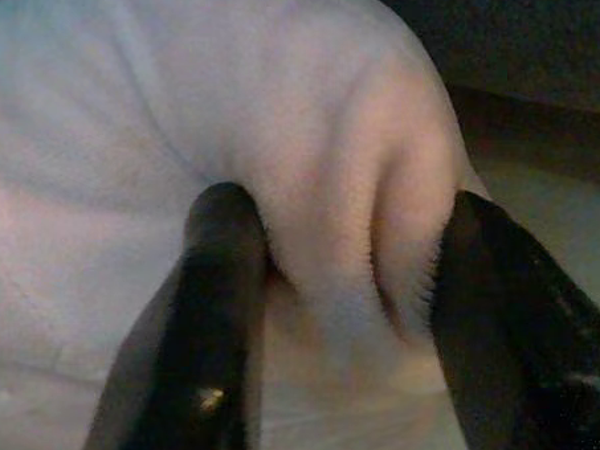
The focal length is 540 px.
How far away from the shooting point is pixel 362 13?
8.9cm

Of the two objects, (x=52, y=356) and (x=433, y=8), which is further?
(x=52, y=356)

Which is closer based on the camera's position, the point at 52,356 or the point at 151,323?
the point at 151,323

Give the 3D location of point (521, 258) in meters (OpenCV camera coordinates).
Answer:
(0.029, 0.004, 0.072)

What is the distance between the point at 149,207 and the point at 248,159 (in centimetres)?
3.2

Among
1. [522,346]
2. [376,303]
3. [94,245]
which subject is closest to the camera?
[522,346]

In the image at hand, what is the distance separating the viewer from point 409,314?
0.084 m

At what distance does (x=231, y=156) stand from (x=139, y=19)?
36 millimetres

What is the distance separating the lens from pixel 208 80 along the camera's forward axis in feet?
0.297

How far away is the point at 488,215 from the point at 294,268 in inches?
1.20

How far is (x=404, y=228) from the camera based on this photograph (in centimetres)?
8.0

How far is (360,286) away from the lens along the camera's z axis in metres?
0.085

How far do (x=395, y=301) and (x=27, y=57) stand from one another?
93 mm

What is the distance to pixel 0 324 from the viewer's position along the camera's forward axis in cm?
11.6

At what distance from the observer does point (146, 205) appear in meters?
0.107

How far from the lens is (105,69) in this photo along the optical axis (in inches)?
4.01

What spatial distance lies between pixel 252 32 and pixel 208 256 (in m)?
0.041

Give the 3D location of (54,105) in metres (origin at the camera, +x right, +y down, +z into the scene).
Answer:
(-0.051, -0.025, 0.107)

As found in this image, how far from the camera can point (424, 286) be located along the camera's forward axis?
0.081 m

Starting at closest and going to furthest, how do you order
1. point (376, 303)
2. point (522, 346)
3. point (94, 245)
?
point (522, 346), point (376, 303), point (94, 245)

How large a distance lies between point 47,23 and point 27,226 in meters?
0.045

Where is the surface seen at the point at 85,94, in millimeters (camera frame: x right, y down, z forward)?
(-44, -26, 104)

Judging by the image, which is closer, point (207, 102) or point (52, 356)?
point (207, 102)
